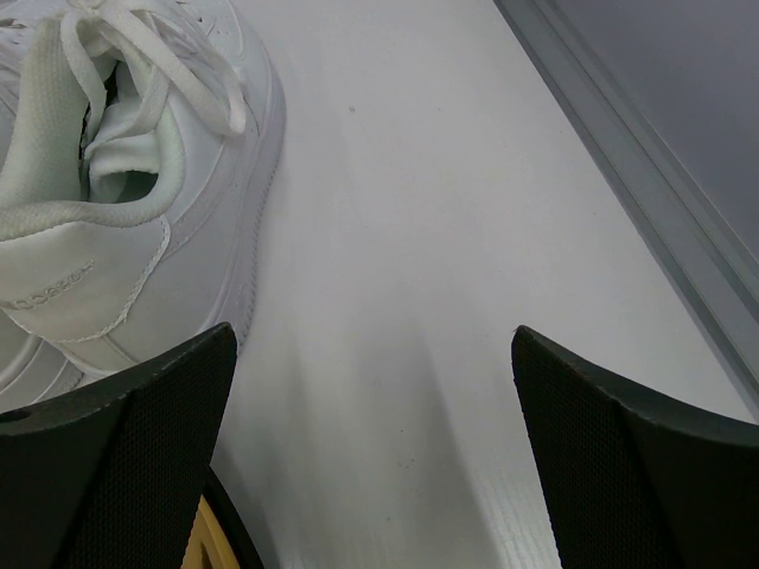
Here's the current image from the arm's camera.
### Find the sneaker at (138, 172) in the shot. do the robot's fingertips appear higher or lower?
Lower

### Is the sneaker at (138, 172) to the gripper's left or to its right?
Left

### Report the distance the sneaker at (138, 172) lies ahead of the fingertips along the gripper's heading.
8.2 centimeters

